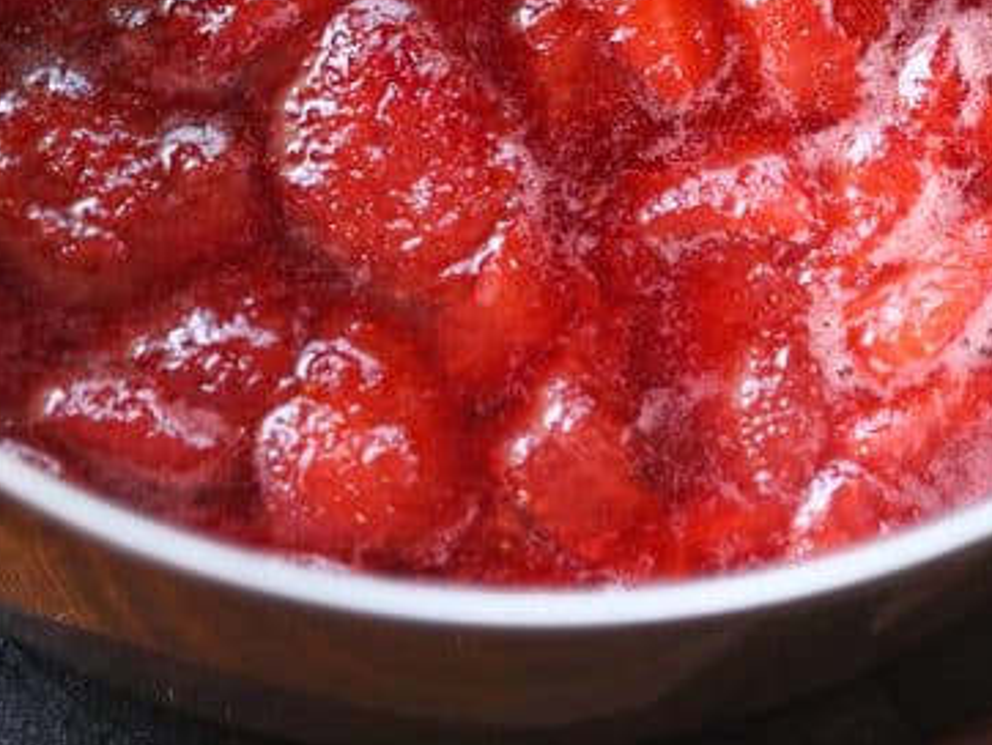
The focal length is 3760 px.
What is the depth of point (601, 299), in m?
0.412
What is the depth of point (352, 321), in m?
0.405
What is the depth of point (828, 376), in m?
0.406
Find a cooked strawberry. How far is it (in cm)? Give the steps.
Pixel: (395, 152)
Opposite edges: (341, 12), (437, 288)
Apparent size = √((437 − 341)² + (288 − 12)²) = 292 px
True size ≈ 3.2 cm
Depth = focal length × true size ÷ apparent size = 3760 × 3.2 ÷ 292 = 41.2 cm
